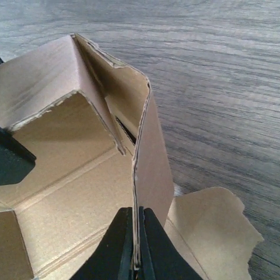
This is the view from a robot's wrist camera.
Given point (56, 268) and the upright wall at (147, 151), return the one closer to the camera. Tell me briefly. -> The upright wall at (147, 151) is closest.
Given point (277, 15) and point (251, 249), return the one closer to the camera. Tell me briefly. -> Point (251, 249) is closest.
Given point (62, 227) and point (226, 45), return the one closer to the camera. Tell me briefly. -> Point (62, 227) is closest.
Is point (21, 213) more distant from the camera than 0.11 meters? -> Yes.
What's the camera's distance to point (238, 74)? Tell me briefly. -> Maybe 0.184 meters.
